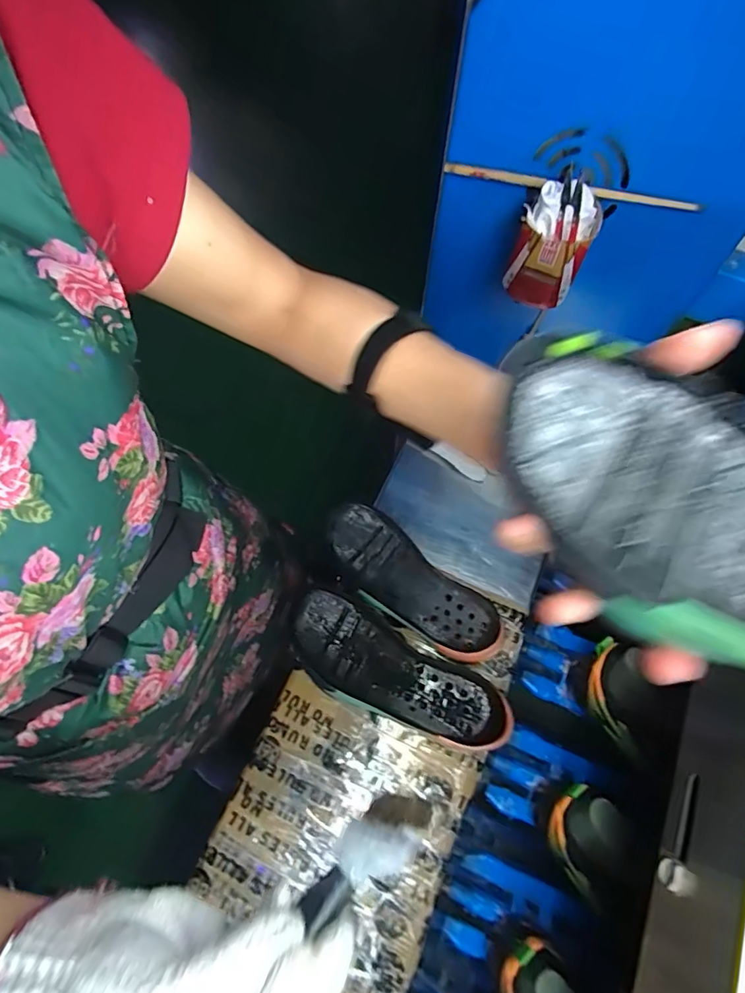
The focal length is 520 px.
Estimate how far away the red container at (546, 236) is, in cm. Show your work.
Edges: (581, 179), (518, 303)
Physical span ≈ 13.1 cm
Span in pixels = √((581 - 518)² + (303 - 179)²) = 139 px
Depth = focal length × physical span / span in pixels = 520 × 13.1 / 139 = 49.0 cm
